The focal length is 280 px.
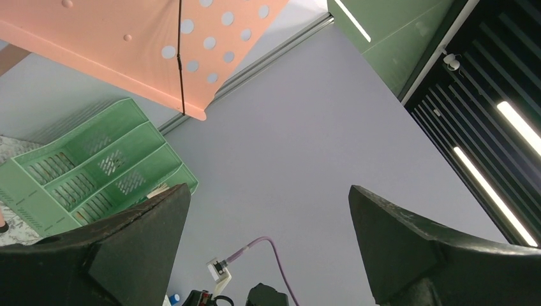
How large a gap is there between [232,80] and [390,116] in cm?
53.5

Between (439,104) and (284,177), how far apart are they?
2.686 meters

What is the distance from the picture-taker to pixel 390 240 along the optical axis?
0.318 ft

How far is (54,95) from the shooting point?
656 millimetres

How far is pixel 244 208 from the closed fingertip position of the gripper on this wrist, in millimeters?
781

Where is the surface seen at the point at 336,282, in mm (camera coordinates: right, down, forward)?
(192, 377, 810)

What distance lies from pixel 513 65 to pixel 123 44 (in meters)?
2.833

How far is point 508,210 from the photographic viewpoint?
260.8cm

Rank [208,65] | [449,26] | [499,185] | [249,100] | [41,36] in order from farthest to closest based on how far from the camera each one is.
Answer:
1. [499,185]
2. [449,26]
3. [249,100]
4. [208,65]
5. [41,36]

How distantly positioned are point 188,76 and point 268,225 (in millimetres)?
584

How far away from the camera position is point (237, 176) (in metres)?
0.932

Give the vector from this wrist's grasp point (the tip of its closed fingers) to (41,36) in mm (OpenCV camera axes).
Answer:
(-238, -144, 133)

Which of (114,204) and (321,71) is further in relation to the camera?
(321,71)

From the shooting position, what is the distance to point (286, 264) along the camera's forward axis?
2.786ft

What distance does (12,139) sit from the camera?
698 millimetres

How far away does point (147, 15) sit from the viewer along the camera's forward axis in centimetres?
33.3

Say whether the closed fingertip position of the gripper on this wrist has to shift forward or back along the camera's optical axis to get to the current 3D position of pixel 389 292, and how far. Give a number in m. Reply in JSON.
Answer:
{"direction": "back", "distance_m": 0.052}

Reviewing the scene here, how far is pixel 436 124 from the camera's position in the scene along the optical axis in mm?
3048

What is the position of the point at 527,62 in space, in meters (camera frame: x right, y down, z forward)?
(1.920, -0.699, 2.038)

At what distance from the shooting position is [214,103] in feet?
3.261

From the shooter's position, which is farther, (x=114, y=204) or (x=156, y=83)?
(x=114, y=204)

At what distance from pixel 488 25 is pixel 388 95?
2097 millimetres

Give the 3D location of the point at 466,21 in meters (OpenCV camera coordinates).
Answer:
(1.639, -1.132, 2.288)

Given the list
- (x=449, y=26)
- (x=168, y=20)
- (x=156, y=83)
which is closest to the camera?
(x=168, y=20)

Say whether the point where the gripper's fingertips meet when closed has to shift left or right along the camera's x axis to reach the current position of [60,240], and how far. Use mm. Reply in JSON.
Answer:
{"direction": "left", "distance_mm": 54}

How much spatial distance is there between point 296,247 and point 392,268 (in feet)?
2.620
